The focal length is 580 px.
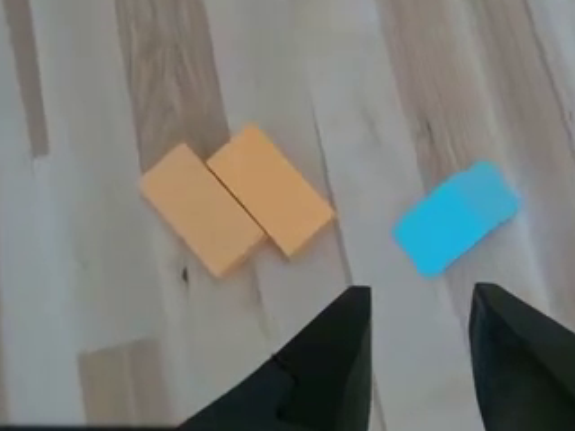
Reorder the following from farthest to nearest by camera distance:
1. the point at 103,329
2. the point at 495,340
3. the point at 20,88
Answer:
the point at 20,88 > the point at 103,329 > the point at 495,340

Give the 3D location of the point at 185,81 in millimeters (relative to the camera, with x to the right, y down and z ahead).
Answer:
(-51, -69, 309)

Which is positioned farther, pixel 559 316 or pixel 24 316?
pixel 24 316

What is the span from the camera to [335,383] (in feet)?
0.224

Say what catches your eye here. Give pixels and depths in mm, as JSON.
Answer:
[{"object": "light blue block", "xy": [453, 218], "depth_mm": 250}]

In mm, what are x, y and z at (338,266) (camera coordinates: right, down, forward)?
(25, 24, 278)

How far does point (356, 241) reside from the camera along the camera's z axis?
27.9cm

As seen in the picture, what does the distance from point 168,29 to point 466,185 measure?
0.578ft

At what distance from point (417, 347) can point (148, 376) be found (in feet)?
0.412

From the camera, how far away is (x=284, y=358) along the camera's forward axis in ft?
0.248

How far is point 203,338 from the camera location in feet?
0.922

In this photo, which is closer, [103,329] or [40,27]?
[103,329]

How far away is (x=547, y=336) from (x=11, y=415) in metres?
0.275

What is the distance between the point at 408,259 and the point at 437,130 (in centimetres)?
6.7

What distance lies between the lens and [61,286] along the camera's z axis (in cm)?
29.6

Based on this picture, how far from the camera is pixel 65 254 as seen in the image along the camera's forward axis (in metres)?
0.299

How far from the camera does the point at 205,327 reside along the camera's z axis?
282 mm

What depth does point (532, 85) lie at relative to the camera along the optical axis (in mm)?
281
